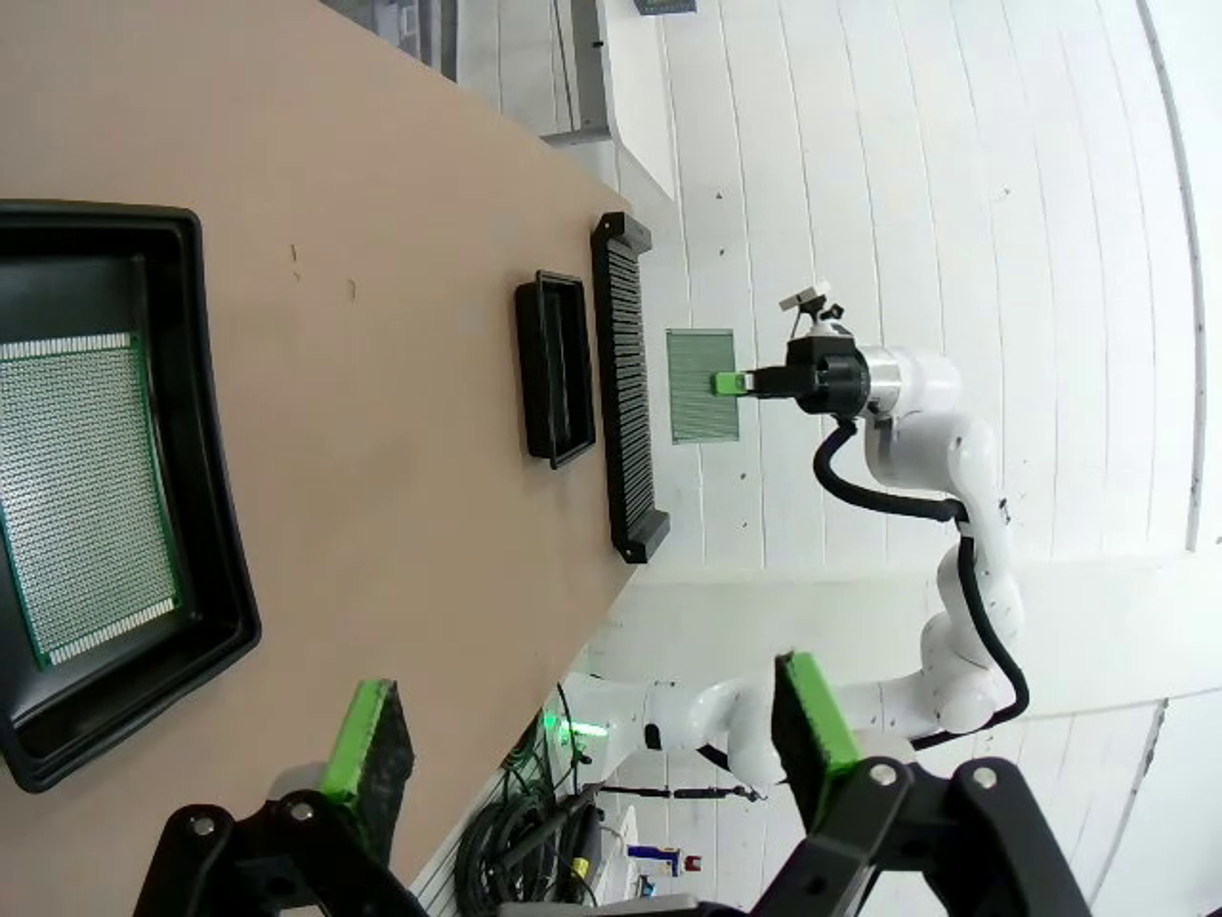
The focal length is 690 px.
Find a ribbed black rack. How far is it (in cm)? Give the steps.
Position in the image: (621, 239)
Edge pixels: (618, 212), (641, 563)
Span in the image = √((641 − 618)² + (563 − 212)²) = 352 px
Physical span ≈ 47.6 cm
Depth = focal length × physical span ÷ span in the image = 690 × 47.6 ÷ 352 = 93.3 cm
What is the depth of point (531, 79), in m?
2.044
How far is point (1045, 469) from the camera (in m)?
1.836
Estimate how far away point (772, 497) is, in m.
2.078
